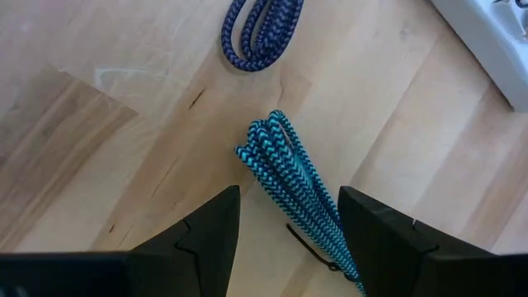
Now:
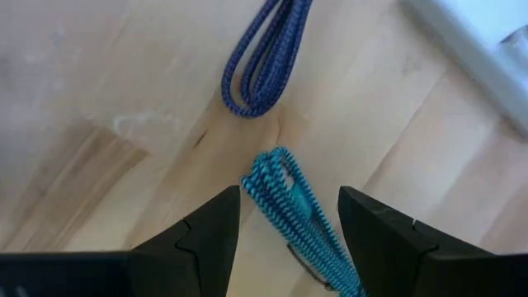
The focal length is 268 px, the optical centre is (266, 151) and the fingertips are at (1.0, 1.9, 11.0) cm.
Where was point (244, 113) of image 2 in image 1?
[246, 66]
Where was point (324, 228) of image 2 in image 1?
[326, 200]
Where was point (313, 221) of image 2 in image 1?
[315, 192]
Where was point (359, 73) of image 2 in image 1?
[360, 36]
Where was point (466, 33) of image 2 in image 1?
out of view
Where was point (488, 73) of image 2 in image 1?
[483, 35]
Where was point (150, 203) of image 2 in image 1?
[138, 174]
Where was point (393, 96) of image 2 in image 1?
[393, 61]
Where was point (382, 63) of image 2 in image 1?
[381, 25]
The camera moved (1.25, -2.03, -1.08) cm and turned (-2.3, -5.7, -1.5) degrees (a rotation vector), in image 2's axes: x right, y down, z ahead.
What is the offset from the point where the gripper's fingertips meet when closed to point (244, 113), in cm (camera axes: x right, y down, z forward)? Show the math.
Same point in image 1: (246, 66)
Lens distortion: small
Corrected for the turn = (246, 66) rotated by (2.3, 5.7, 1.5) degrees = (275, 54)
Shift in y = 54 - 113 = -59 px
Pixels from centre = 54 - 151 = -97 px
Depth = (focal length · move down - pixels from centre · move ahead) / shift = (268 · (-2.03) - (-97) · (-1.08)) / (-59) = (-544.04 - 104.76) / (-59) = -648.8 / (-59) = 11.0 cm
Right of the camera = (x - centre x) · depth / focal length = (244 - 266) · 11.0 / 268 = -0.9 cm
Down from the camera = (y - centre y) · depth / focal length = (113 - 151) · 11.0 / 268 = -1.6 cm
Offset = (right, down, depth) - fingertips = (-0.9, -1.6, 11.0) - (1.0, 1.9, 11.0) = (-1.9, -3.5, 0.0) cm
Would the fingertips close on that exact spot? no
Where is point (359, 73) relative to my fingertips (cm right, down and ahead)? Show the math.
Same point in image 1: (360, 36)
Lens distortion: small
Corrected for the turn = (360, 36) rotated by (2.3, 5.7, 1.5) degrees = (397, 21)
Shift in y = 21 - 73 = -52 px
Pixels from centre = 21 - 151 = -130 px
Depth = (focal length · move down - pixels from centre · move ahead) / shift = (268 · (-2.03) - (-130) · (-1.08)) / (-52) = (-544.04 - 140.4) / (-52) = -684.44 / (-52) = 13.2 cm
Right of the camera = (x - centre x) · depth / focal length = (359 - 266) · 13.2 / 268 = 4.6 cm
Down from the camera = (y - centre y) · depth / focal length = (73 - 151) · 13.2 / 268 = -3.8 cm
Offset = (right, down, depth) - fingertips = (4.6, -3.8, 13.2) - (1.0, 1.9, 11.0) = (3.6, -5.7, 2.2) cm
Would the fingertips close on that exact spot? no
